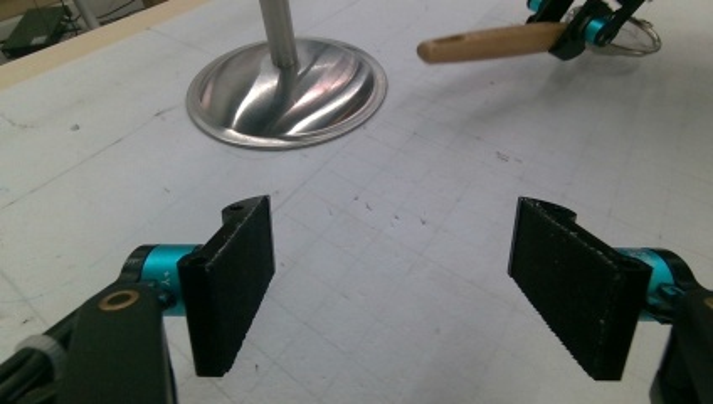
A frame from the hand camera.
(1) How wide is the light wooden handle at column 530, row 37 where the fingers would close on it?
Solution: 1.8 centimetres
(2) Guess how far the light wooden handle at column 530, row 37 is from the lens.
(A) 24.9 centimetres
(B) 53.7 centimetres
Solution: A
